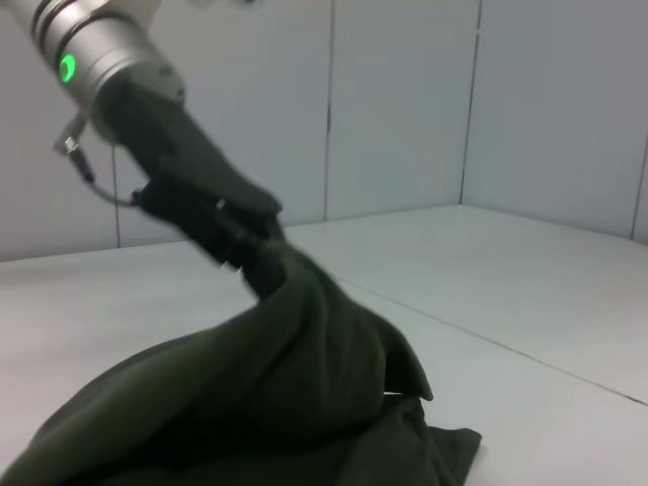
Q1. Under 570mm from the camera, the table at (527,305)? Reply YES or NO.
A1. NO.

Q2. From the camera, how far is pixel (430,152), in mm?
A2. About 1300mm from the camera.

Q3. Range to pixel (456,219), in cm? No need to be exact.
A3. It's about 127cm away.

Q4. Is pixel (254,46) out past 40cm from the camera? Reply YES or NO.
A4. YES.

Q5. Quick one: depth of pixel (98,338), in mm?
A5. It's roughly 621mm from the lens.

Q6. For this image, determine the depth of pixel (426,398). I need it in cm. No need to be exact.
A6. Close to 48cm.

